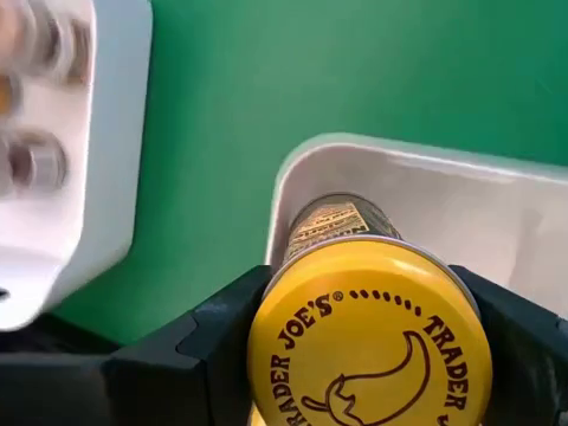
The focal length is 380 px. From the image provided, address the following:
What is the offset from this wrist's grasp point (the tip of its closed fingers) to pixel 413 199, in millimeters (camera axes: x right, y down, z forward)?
(57, -28, 108)

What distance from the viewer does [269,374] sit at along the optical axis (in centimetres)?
7.3

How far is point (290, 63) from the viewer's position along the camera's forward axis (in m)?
0.226

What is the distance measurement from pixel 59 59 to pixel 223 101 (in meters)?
0.088

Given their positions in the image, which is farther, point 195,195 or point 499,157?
point 195,195

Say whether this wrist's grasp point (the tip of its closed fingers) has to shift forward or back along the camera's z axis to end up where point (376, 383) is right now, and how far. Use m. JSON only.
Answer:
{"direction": "back", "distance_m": 0.038}

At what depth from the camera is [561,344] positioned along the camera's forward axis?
60 millimetres

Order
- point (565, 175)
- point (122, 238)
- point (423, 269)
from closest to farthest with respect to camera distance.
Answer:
point (423, 269)
point (565, 175)
point (122, 238)

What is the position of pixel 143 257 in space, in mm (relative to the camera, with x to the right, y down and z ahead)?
(-93, 30, 262)

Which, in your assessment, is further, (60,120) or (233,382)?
(60,120)

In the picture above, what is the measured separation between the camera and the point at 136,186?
0.828 ft

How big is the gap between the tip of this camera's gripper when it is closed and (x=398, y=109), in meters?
0.144

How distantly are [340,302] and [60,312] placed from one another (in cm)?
27.4

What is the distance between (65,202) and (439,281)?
26.2 centimetres

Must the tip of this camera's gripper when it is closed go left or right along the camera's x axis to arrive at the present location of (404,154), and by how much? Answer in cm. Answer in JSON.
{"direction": "right", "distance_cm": 5.2}

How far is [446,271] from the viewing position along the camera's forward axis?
7.2cm

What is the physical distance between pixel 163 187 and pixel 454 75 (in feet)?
0.619

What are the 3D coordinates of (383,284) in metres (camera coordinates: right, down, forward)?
(0.018, 0.013, 0.068)

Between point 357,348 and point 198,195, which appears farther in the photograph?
point 198,195

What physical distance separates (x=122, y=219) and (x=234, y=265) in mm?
74

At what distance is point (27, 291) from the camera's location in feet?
0.708

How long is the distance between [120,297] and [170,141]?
11.3 centimetres

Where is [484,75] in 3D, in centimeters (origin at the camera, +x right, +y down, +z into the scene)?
(11.3, -7.7, 20.7)

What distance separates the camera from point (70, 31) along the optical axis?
213 millimetres

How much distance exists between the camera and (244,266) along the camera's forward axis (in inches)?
9.86

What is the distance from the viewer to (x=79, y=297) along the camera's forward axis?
27.5cm

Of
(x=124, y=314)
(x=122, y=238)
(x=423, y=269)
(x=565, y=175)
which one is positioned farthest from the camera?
(x=124, y=314)
